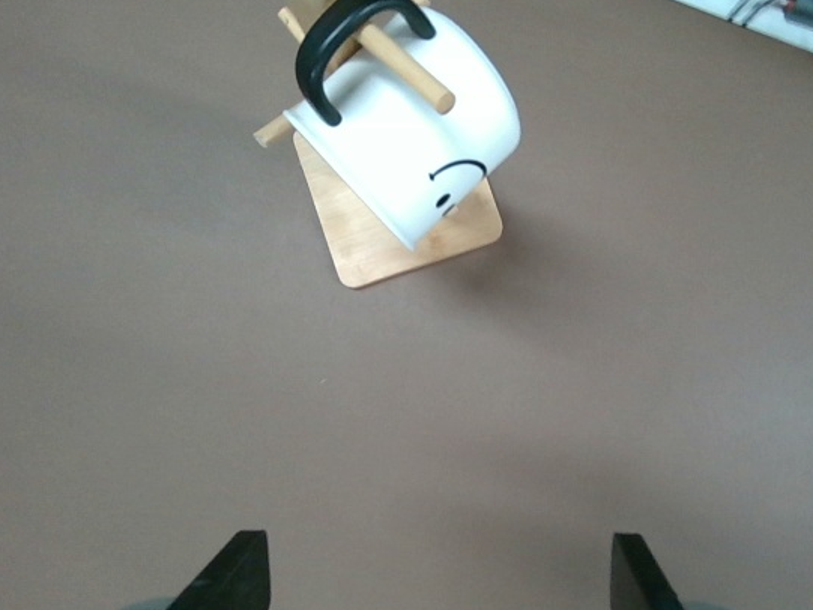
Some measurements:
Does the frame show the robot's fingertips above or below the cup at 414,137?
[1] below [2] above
1
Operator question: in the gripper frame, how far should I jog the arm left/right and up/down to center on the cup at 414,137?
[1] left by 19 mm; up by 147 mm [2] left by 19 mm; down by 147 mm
1
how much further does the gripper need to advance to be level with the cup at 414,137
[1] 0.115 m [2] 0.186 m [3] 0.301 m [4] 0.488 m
1
